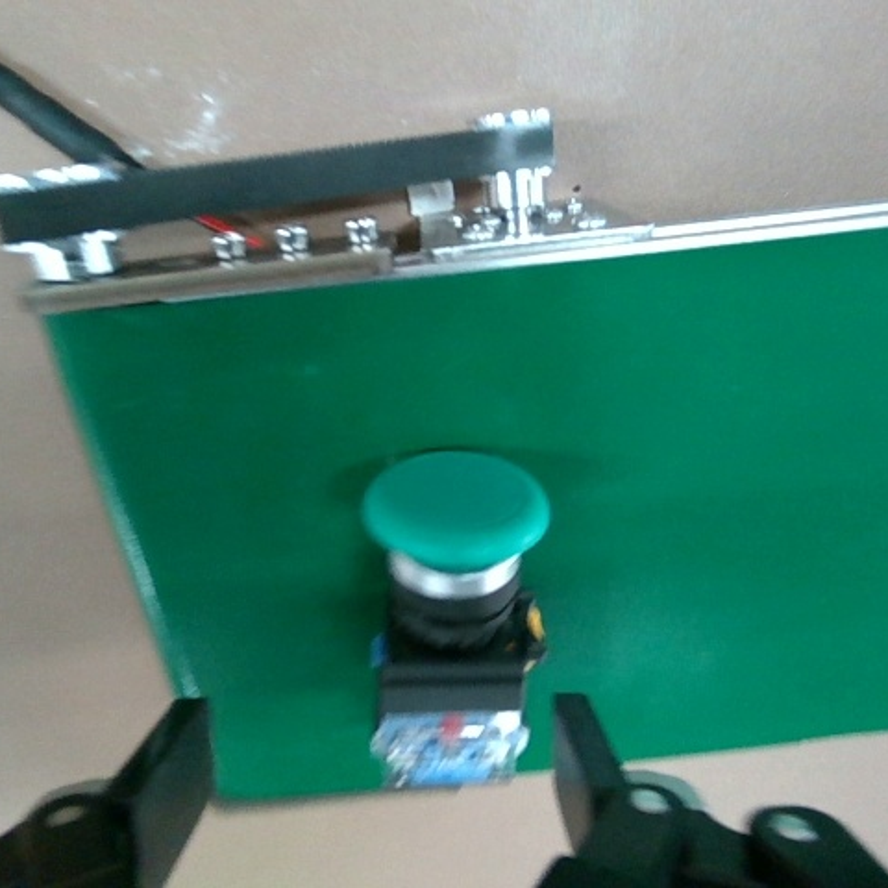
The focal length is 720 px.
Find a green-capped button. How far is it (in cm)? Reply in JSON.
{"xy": [457, 509], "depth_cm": 15.9}
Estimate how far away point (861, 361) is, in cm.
16.2
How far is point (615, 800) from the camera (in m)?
0.113
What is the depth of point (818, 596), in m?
0.188
